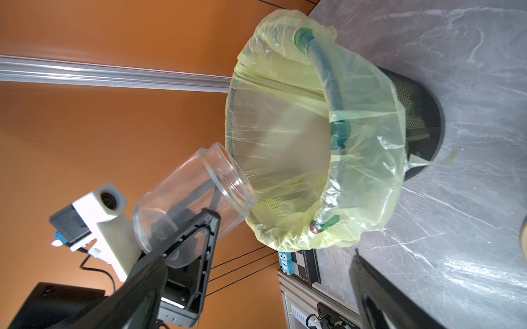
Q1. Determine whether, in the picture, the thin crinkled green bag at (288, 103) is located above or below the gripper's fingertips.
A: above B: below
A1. A

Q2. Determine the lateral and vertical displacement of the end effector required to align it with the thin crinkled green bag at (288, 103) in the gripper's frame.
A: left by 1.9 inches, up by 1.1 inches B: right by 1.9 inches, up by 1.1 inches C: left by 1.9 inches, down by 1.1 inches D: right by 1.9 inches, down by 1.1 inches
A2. B

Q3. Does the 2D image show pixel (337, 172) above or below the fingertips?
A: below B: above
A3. B

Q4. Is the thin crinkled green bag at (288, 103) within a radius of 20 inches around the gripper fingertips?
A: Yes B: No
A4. A

